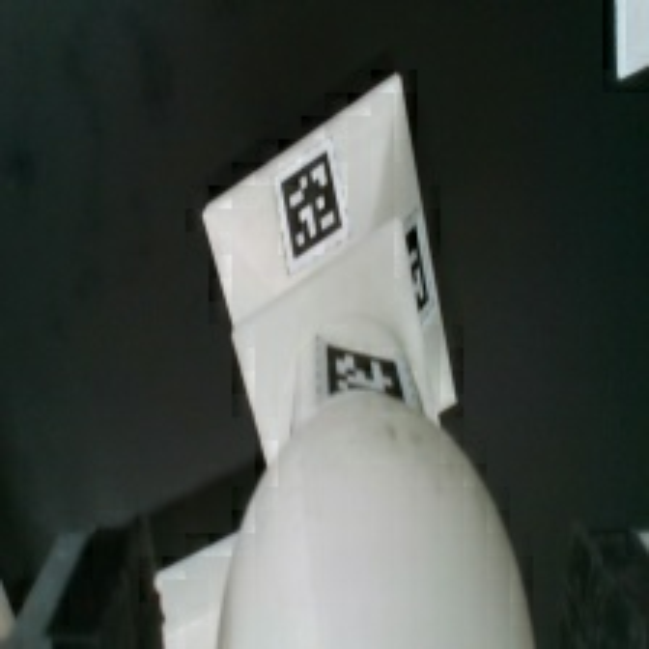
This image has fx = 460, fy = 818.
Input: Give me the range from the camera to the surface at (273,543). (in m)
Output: 0.076 meters
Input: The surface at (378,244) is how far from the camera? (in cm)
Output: 14.0 centimeters
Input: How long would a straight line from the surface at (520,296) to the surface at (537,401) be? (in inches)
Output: 1.3 inches
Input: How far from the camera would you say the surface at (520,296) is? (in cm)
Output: 21.0 centimeters
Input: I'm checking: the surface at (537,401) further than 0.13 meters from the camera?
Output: yes
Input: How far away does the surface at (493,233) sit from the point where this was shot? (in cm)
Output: 20.4 centimeters
